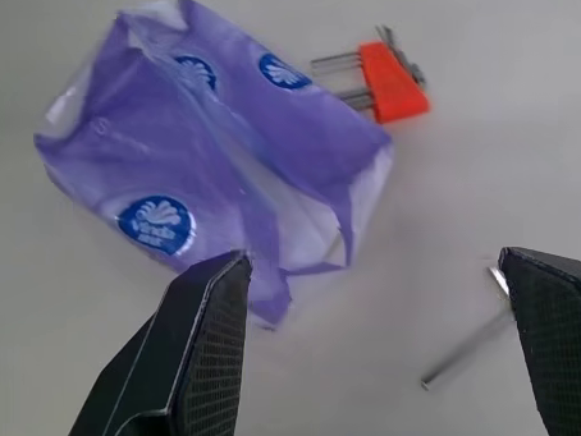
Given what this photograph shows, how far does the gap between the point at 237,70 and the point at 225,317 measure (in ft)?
0.572

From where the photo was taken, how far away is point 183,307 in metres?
0.073

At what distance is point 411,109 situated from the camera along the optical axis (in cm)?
28.6

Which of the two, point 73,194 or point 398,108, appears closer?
point 73,194

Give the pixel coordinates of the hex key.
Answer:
(469, 344)

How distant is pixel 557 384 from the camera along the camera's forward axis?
77 millimetres

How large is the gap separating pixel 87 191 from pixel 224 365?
148 mm

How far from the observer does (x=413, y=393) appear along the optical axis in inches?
9.19

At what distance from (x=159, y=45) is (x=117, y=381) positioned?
19.5 centimetres

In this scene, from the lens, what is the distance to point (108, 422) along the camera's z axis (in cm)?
5.8

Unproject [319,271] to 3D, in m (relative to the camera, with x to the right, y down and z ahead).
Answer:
(0.013, 0.025, 0.232)

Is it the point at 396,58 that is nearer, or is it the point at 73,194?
the point at 73,194

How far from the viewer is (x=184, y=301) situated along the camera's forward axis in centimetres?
7.5

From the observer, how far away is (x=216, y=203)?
20.4 centimetres

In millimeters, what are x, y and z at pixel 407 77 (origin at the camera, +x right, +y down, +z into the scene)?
(67, -80, 289)

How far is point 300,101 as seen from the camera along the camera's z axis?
0.769 feet

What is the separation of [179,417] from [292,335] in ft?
0.598

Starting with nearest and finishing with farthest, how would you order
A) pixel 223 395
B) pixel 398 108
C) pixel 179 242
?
pixel 223 395 < pixel 179 242 < pixel 398 108
